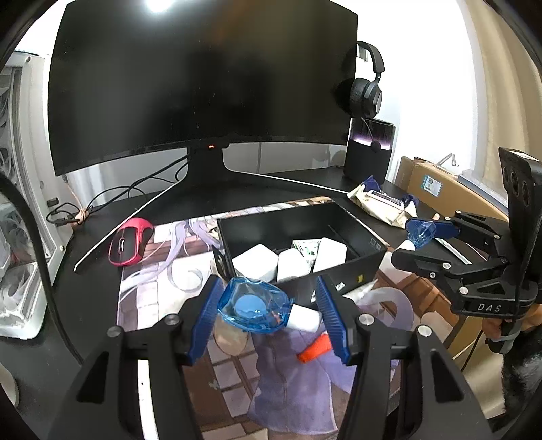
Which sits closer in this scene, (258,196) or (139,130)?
(139,130)

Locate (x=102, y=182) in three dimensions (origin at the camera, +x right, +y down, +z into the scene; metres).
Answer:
(-0.467, -0.120, 0.431)

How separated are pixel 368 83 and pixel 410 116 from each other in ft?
1.18

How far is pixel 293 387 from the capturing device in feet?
0.49

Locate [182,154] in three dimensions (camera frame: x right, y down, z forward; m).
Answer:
(-0.224, -0.182, 0.478)

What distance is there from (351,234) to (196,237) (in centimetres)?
24.2

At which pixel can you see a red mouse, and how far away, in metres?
[130,244], 0.261 metres

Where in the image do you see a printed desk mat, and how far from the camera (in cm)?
(152,298), 22.3 cm

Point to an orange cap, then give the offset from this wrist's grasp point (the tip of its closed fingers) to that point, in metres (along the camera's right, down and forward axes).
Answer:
[315, 349], offset (0.044, 0.083, 0.038)

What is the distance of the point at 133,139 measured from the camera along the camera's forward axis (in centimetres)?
25.8

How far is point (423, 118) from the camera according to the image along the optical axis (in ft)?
1.77

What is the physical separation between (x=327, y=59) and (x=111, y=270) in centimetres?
54.3

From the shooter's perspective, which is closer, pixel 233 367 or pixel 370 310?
pixel 233 367

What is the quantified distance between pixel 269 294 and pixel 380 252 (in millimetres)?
161

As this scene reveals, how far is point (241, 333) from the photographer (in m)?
0.20

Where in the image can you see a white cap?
[304,319]

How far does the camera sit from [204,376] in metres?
0.15

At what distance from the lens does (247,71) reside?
274 millimetres

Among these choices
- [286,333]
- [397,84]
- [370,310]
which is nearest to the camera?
[286,333]

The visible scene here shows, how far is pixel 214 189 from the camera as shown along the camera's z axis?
1.587ft

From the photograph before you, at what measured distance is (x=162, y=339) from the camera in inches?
2.41
